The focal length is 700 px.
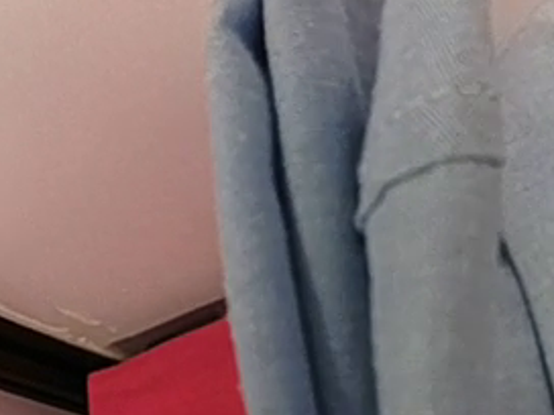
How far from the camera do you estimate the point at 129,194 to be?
0.291 metres

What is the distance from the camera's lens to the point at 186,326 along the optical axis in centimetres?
38.3

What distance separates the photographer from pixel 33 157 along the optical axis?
27.0 cm

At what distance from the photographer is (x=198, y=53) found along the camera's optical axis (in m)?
0.232

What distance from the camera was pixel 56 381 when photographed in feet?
1.287

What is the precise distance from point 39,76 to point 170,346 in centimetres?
16.5

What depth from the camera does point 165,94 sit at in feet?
0.810

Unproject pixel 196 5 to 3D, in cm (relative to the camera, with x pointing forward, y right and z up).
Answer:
(21.6, -2.7, 6.4)

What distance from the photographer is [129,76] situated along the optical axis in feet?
0.782

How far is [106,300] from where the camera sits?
1.181 ft

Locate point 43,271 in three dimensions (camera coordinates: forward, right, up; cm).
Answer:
(33.5, -11.6, -2.9)

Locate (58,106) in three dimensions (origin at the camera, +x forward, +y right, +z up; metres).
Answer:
(0.249, -0.081, 0.038)

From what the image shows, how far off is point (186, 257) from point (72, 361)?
0.122 metres

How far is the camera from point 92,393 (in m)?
0.368
